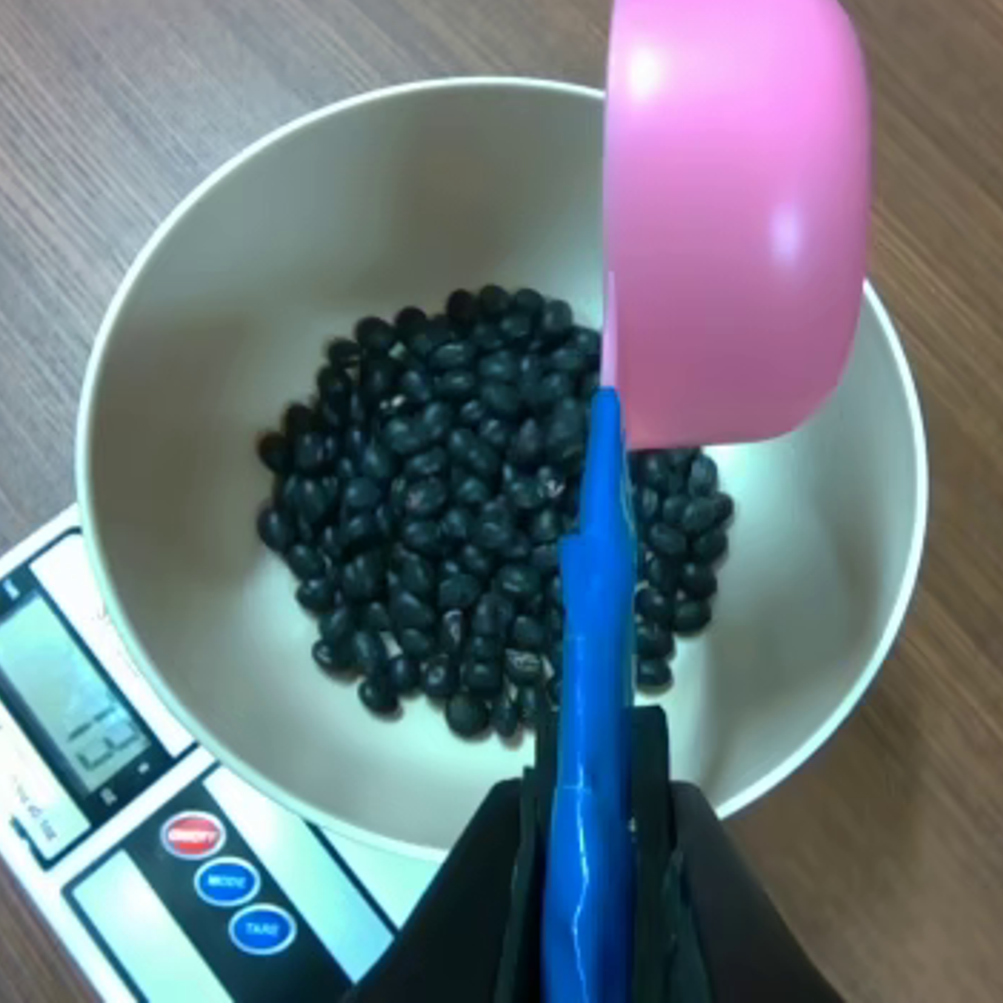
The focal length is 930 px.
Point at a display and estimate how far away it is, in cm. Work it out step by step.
Location: (47, 670)
Edge pixels: (6, 618), (119, 769)
Apparent size = √((119 − 6)² + (769 − 618)²) = 189 px
Physical size ≈ 5.0 cm
Distance from the camera = focal length × physical size / apparent size = 930 × 5.0 / 189 = 24.6 cm
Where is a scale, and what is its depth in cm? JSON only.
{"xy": [212, 901], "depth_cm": 22.3}
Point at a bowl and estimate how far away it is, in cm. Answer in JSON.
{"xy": [421, 192], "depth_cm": 22.7}
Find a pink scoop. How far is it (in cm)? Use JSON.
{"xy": [738, 92], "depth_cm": 11.7}
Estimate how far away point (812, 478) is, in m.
0.230
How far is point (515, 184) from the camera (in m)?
0.230
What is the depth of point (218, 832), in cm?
22.7
